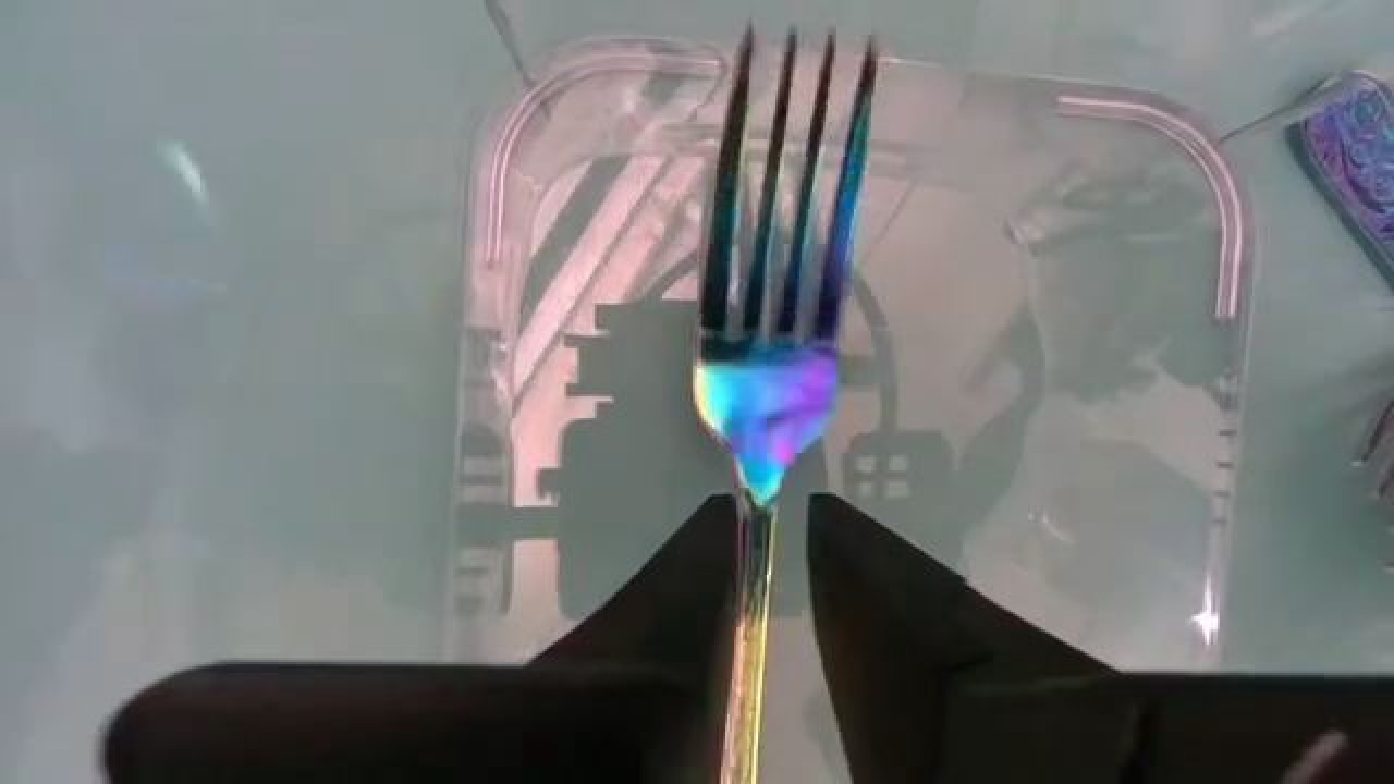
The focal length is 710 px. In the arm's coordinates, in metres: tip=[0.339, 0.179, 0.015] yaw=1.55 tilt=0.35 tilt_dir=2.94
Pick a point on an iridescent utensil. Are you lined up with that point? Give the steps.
Iridescent utensil: at (767, 356)
Spot straight below the gripper: (747, 497)
Offset right in the picture ≈ 0.000 m
Offset up in the picture ≈ 0.026 m
Picture right, in the arm's axes = (cos(yaw), sin(yaw)) = (cos(1.55), sin(1.55)) = (0.021, 1.000)
Picture up, in the arm's axes = (-sin(yaw), cos(yaw)) = (-1.000, 0.021)
Move = offset right × picture right + offset up × picture up = 0.000 × (0.021, 1.000) + 0.026 × (-1.000, 0.021) = (-0.026, 0.001) m
Target = tip + move = (0.339, 0.179) + (-0.026, 0.001) = (0.313, 0.180) m
Distance to move = √((-0.026)² + 0.001²) = 0.026 m
Lined up (within 0.02 m)? 0.026 ≥ 0.02, so no
